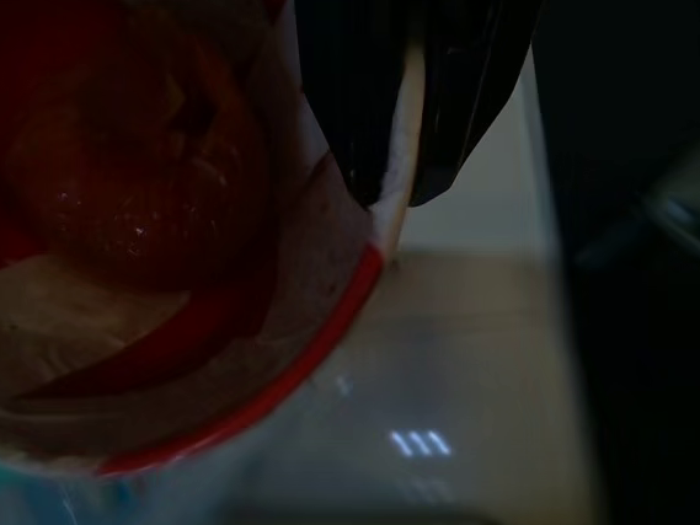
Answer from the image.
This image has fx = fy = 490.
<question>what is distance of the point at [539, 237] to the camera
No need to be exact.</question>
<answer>The depth of the point at [539, 237] is 66 cm.</answer>
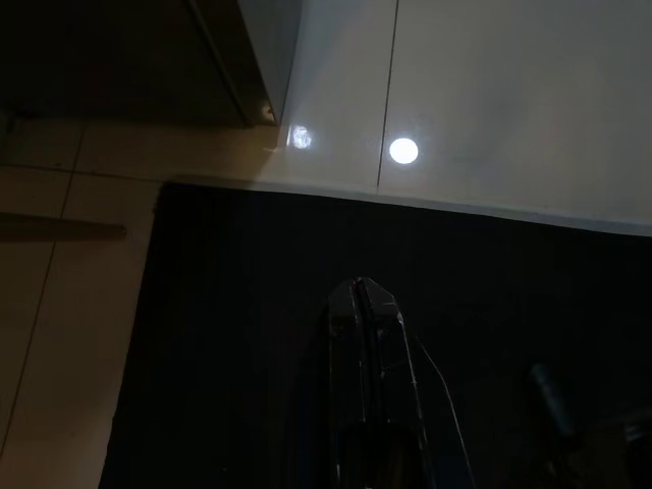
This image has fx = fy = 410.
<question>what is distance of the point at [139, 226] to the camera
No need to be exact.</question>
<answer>The depth of the point at [139, 226] is 81 cm.</answer>
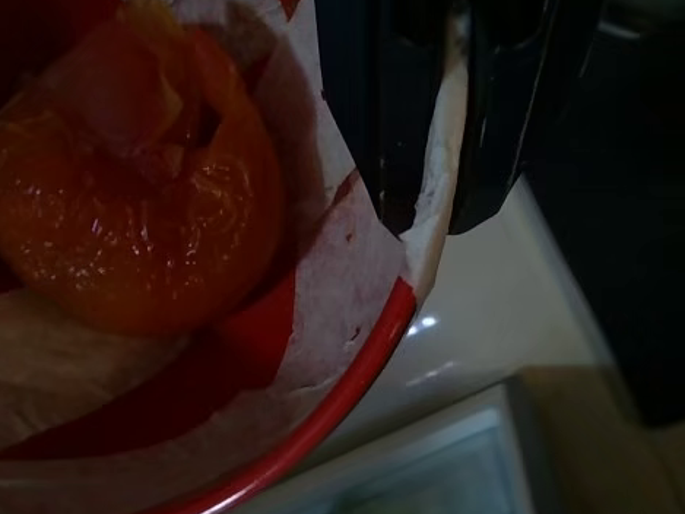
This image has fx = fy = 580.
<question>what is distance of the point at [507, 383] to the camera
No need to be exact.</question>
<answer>The depth of the point at [507, 383] is 69 cm.</answer>
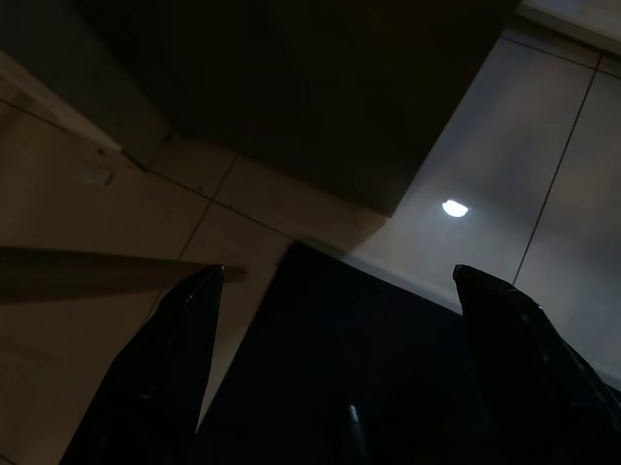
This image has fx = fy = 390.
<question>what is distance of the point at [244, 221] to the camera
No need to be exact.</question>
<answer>The depth of the point at [244, 221] is 80 cm.</answer>
